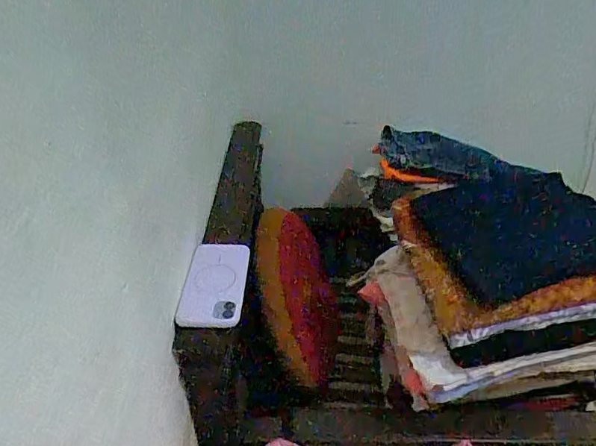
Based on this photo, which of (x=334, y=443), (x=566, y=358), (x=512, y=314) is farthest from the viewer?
(x=334, y=443)

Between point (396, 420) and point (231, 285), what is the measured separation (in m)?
0.374

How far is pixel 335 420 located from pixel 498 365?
0.894 feet

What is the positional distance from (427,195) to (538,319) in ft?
0.730

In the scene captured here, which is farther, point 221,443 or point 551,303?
point 221,443

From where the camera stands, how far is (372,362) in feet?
2.488

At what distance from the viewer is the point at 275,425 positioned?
71.8 centimetres

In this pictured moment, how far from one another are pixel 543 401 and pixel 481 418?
10.0 cm

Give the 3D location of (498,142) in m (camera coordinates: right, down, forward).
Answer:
(0.285, -0.114, 0.651)

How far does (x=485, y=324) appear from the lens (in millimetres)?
591

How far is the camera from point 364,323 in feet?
2.473

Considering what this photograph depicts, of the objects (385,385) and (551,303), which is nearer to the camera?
(551,303)

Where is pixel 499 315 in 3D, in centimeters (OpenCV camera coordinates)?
(25.8, 11.9, 58.7)

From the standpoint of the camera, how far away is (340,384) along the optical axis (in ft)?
2.485

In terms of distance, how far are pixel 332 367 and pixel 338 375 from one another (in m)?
0.016

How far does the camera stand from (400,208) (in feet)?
2.324

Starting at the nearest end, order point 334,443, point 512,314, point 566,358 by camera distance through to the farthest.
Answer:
point 512,314
point 566,358
point 334,443

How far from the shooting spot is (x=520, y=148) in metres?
0.671

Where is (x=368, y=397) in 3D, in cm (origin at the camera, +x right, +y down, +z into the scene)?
(11.6, 28.9, 75.5)

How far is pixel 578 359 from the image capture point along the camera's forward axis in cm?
65.8

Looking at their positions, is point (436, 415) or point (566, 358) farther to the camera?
point (436, 415)

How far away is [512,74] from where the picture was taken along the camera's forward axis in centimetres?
48.0

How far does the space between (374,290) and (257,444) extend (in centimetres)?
29.8
